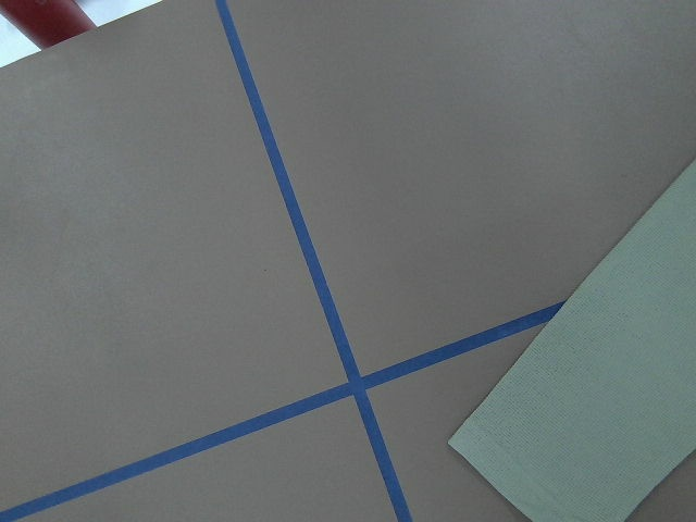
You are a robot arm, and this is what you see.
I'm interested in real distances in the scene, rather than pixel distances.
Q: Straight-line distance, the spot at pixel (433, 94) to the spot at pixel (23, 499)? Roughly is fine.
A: Approximately 47 cm.
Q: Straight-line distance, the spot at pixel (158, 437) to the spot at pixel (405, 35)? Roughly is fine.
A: Approximately 40 cm.
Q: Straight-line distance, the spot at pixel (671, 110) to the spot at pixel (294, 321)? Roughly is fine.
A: Approximately 35 cm.
